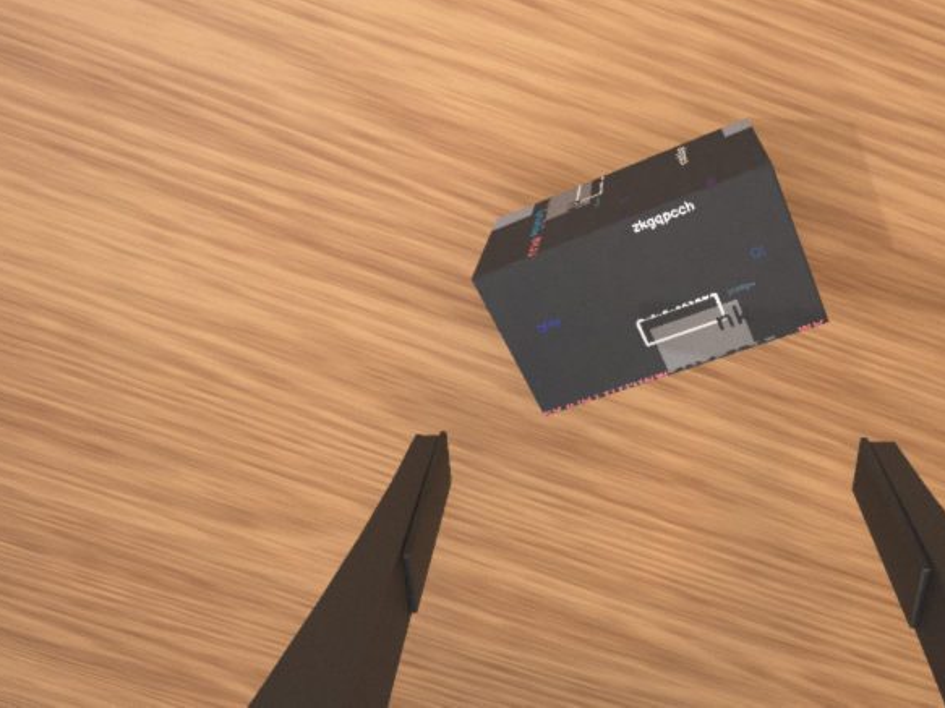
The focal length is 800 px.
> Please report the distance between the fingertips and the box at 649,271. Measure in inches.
Around 3.0in.
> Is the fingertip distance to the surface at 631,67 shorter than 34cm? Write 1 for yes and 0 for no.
1
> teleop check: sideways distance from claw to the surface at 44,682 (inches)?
12.0in to the left.
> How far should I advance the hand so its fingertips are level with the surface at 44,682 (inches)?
Around 5.4in.
